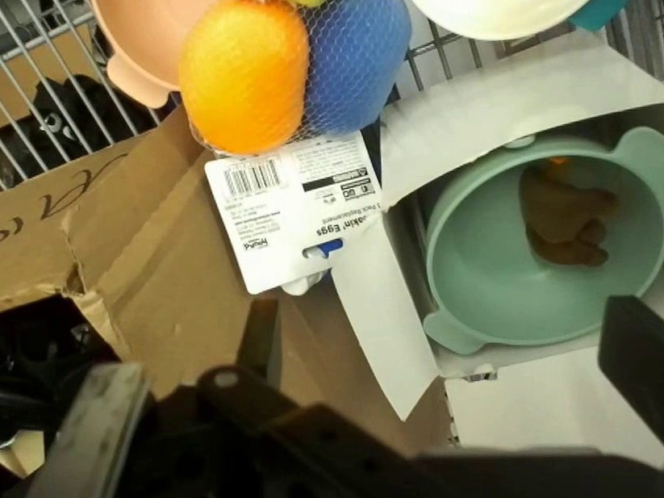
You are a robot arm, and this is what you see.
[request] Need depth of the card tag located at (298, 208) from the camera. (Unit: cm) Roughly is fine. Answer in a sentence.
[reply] The card tag located at (298, 208) sits about 34 centimeters away.
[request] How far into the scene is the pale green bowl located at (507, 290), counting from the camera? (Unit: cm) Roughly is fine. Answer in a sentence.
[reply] The pale green bowl located at (507, 290) sits about 35 centimeters away.
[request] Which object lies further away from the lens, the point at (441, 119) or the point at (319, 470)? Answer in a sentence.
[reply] The farther one is the point at (441, 119).
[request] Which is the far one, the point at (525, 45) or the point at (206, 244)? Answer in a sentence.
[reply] That's the point at (525, 45).
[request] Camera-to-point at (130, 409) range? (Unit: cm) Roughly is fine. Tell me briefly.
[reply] 10 centimeters from the camera.
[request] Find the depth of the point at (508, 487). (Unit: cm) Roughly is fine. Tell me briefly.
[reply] Somewhere near 9 centimeters.
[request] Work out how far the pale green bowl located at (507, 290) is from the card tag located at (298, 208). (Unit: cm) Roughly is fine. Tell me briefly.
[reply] Around 13 centimeters, point to point.
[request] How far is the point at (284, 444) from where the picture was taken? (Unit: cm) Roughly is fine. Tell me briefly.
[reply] Close to 9 centimeters.
